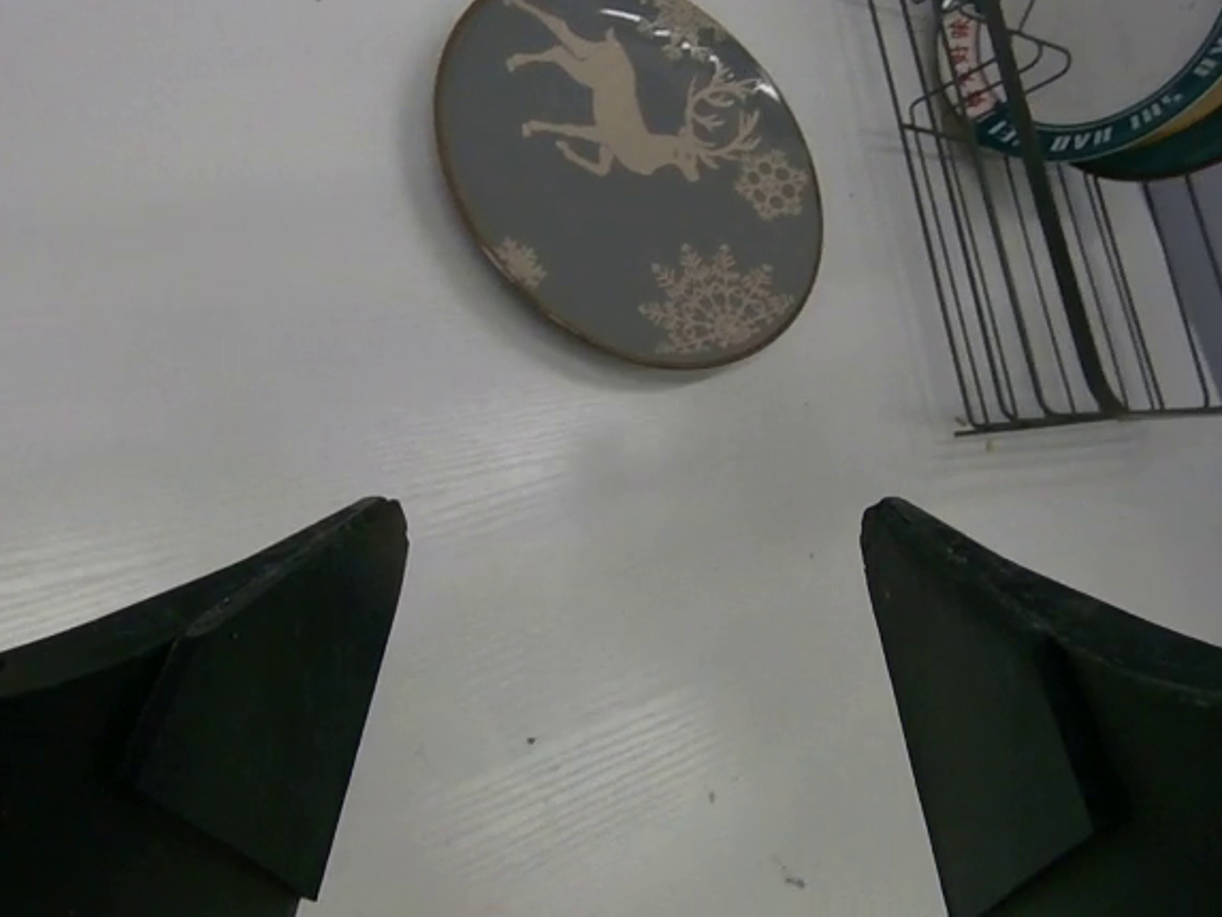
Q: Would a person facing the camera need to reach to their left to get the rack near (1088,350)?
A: yes
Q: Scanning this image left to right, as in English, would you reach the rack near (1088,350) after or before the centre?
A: after
